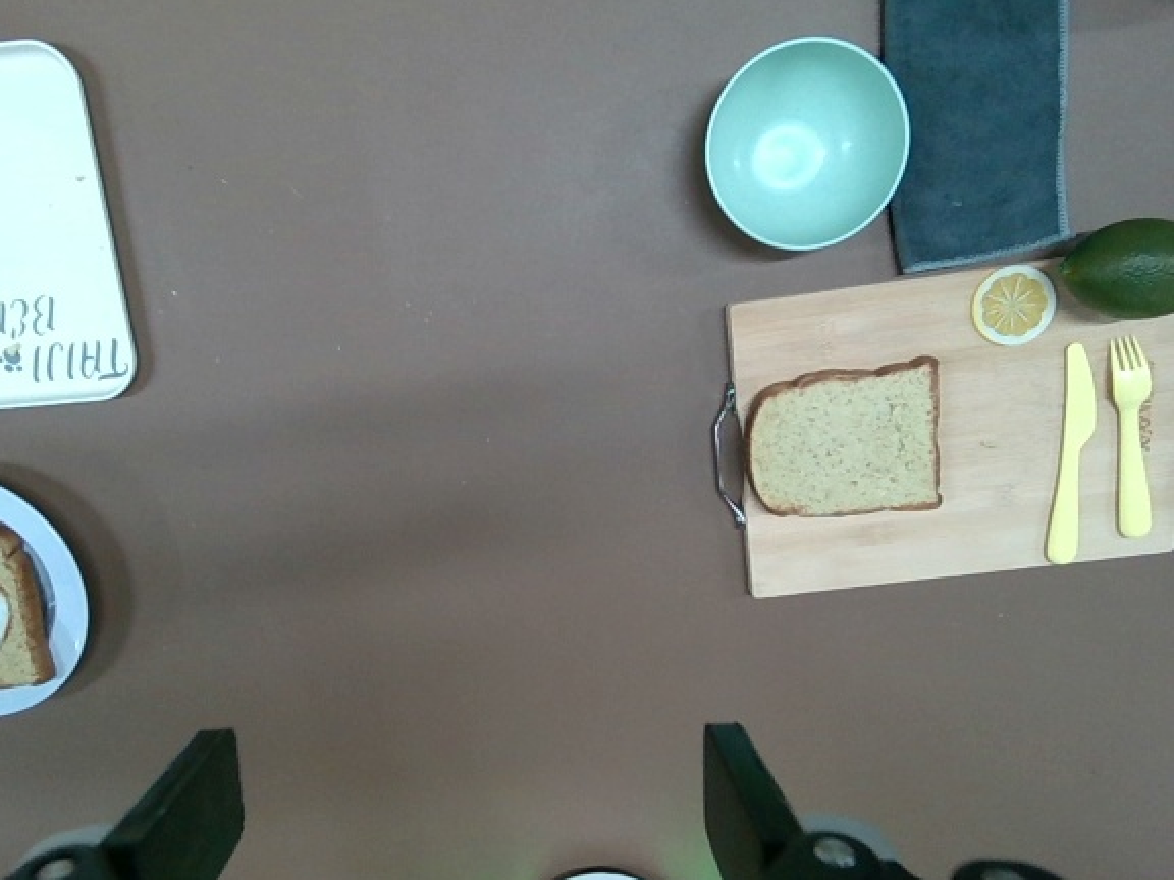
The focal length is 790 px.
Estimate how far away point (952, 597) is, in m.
0.634
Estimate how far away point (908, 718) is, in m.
0.659
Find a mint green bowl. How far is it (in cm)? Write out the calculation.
Pixel: (810, 131)
Edges: (737, 73), (877, 213)
Apparent size = sqrt((877 - 737)**2 + (213 - 73)**2) = 198 px
Actual size ~ 13.3 cm
Depth = focal length * actual size / apparent size = 790 * 13.3 / 198 = 53.1 cm
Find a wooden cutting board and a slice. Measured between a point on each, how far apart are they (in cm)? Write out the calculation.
Wooden cutting board: at (999, 392), depth ~ 58.9 cm
Slice: at (840, 438), depth ~ 59.1 cm
Offset in the image plane ~ 12.5 cm
Depth offset = 59.1 - 58.9 = 0.2 cm
Straight-line distance = sqrt(offset in the image plane**2 + depth offset**2) = sqrt(12.5**2 + 0.2**2) = 12.5 cm
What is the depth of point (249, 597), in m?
0.668
